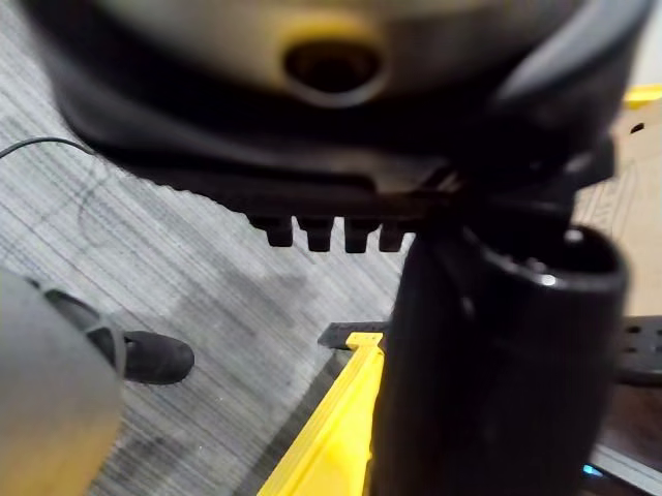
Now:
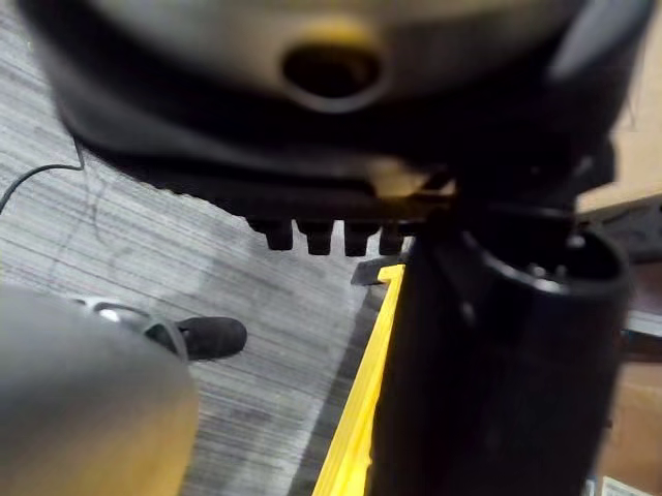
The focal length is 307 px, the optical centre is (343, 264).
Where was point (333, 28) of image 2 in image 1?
moved
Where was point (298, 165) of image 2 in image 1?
on the gripper
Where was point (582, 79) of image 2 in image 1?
on the gripper
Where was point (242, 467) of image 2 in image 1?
out of view
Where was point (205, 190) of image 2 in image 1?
on the gripper
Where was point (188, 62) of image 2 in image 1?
on the gripper
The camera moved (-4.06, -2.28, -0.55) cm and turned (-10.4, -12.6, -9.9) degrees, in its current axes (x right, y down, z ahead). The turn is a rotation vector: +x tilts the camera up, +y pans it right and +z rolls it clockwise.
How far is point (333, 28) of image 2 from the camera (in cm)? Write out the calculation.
Match in image 1: it moved, so can't triangulate
Estimated depth ≈ 3.7 cm
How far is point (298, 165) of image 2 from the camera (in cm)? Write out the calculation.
Match in image 1: it moves with the camera, so can't triangulate
Estimated depth ≈ 5.2 cm
